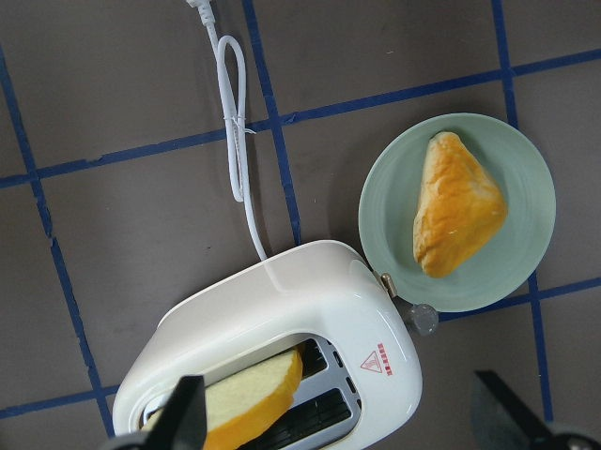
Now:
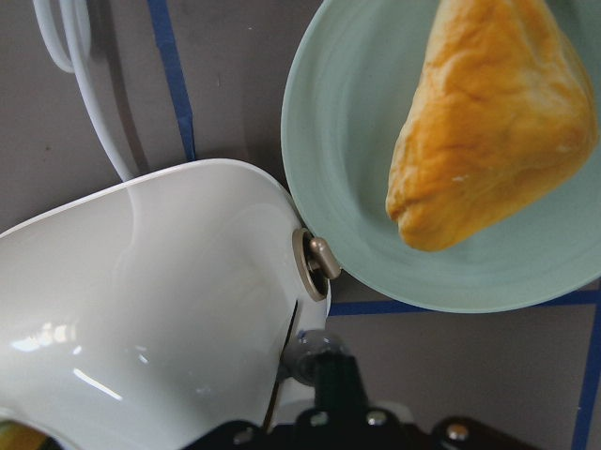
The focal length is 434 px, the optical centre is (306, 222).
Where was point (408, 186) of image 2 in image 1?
[426, 240]
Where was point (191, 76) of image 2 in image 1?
[300, 199]
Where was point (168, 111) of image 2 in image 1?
[286, 219]
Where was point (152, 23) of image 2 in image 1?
[280, 174]
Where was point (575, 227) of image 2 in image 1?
[508, 256]
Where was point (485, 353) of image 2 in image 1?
[478, 346]
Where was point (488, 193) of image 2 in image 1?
[465, 239]
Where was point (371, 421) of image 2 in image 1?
on the gripper
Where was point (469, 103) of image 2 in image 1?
[450, 197]
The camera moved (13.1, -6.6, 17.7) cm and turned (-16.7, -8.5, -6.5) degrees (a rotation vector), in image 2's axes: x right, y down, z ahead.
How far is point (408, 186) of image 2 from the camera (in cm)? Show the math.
Match in image 1: (426, 240)
Lens distortion: small
Corrected for the turn = (426, 240) rotated by (16.7, 8.5, 6.5) degrees = (508, 127)
Shift in x = 508 − 408 = 100 px
Pixels from centre = 508 − 306 = 202 px
Depth = (focal length × move right − pixels from centre × move ahead) / shift = (434 × 13.1 − 202 × 17.7) / 100 = (5685.4 − 3575.4) / 100 = 2110 / 100 = 21.1 cm
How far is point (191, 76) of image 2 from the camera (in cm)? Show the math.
Match in image 1: (300, 199)
Lens distortion: small
Corrected for the turn = (300, 199) rotated by (16.7, 8.5, 6.5) degrees = (377, 69)
Shift in x = 377 − 191 = 186 px
Pixels from centre = 377 − 306 = 71 px
Depth = (focal length × move right − pixels from centre × move ahead) / shift = (434 × 13.1 − 71 × 17.7) / 186 = (5685.4 − 1256.7) / 186 = 4428.7 / 186 = 23.8 cm
